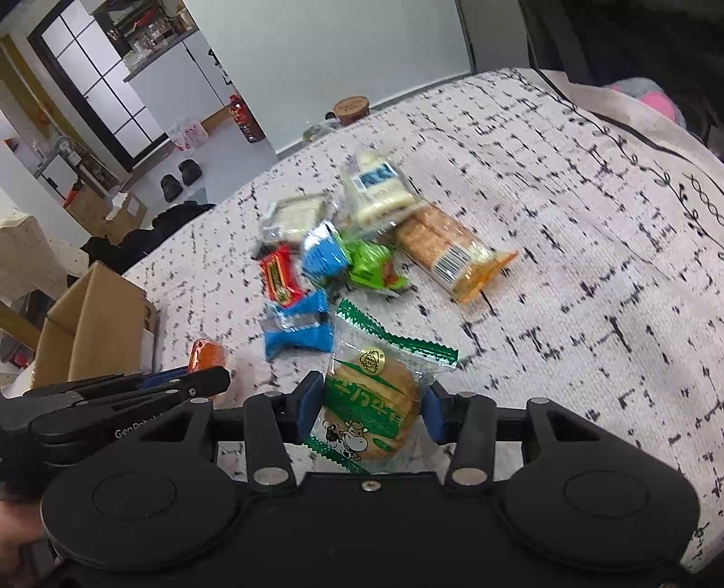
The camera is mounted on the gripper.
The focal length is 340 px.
[INFO] viewer distance to the point at column 613, row 78: 22 cm
[INFO] distance the point at column 426, row 393 to the point at column 585, row 82: 35 cm
[INFO] the point at column 325, row 223 range from camera: 24 cm
[INFO] excess range of the point at column 208, row 234 relative to the point at column 89, row 348: 16 cm
[INFO] estimated depth of the point at column 426, row 393: 12 cm
[INFO] the point at column 434, row 392 distance to camera: 12 cm
[INFO] the point at column 585, row 82 distance from viewpoint: 24 cm
[INFO] the point at column 613, row 78 / the point at column 325, row 223 distance: 33 cm
